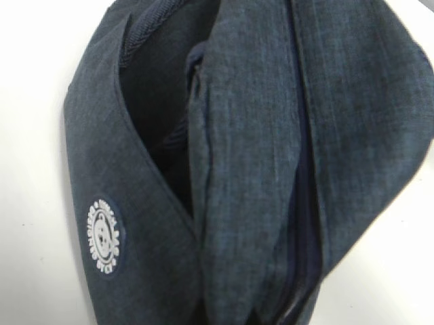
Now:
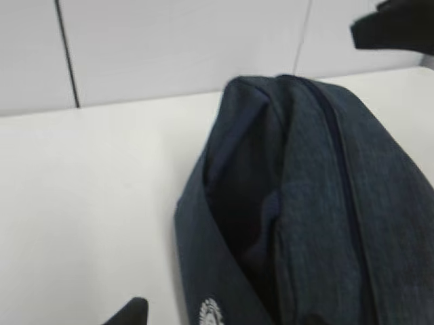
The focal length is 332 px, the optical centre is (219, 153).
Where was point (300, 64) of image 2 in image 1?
out of view
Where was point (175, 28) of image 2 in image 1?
out of view
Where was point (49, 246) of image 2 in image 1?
out of view
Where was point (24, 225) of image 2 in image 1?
out of view
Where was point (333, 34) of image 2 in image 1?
out of view
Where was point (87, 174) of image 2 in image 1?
out of view
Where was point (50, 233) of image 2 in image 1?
out of view
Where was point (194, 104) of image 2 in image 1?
out of view
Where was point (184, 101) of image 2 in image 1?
out of view
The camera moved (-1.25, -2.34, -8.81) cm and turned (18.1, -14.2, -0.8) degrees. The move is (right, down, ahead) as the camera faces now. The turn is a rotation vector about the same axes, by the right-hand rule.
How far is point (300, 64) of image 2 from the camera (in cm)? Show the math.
In image 1: out of view, so can't triangulate
Estimated depth ≈ 67.5 cm
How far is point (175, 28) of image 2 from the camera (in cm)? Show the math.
In image 1: out of view, so can't triangulate
Estimated depth ≈ 50.9 cm
